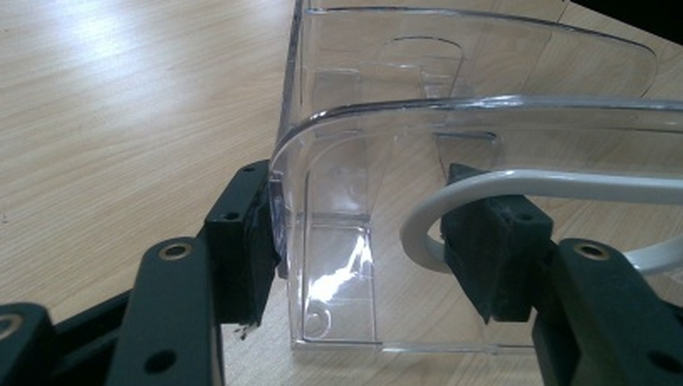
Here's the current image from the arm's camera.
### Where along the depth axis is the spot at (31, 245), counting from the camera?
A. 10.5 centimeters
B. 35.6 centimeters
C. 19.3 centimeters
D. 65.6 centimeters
C

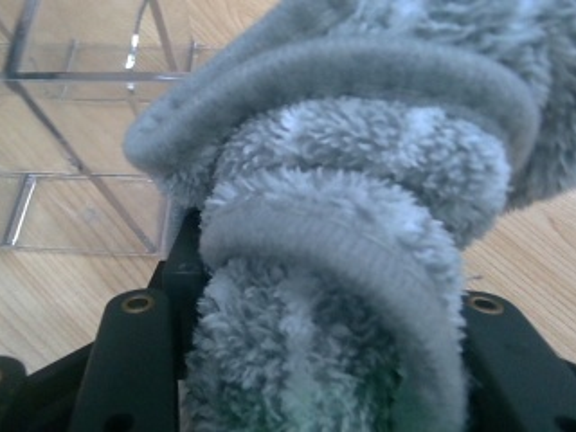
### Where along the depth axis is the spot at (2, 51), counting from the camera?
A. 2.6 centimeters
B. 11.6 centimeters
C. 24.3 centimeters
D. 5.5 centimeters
C

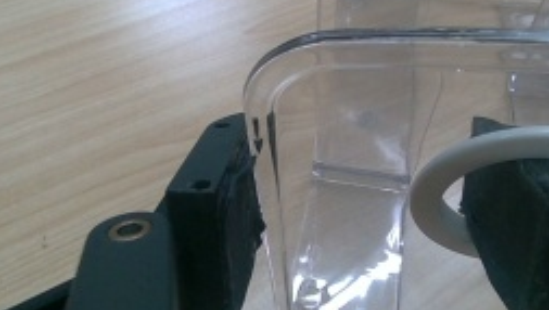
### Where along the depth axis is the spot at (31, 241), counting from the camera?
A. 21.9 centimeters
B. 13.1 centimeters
A

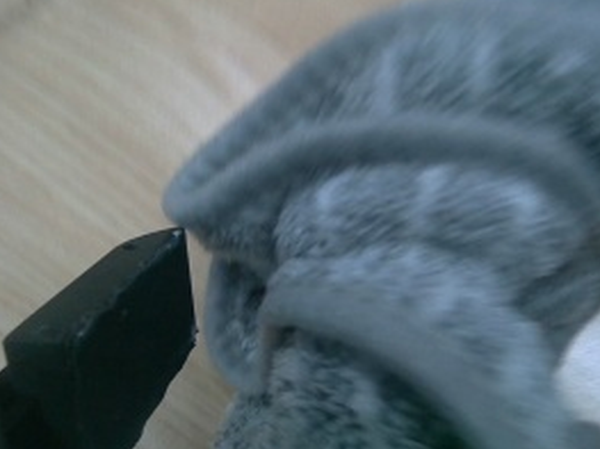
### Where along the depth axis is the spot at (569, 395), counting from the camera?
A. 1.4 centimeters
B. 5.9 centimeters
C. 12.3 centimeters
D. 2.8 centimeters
C

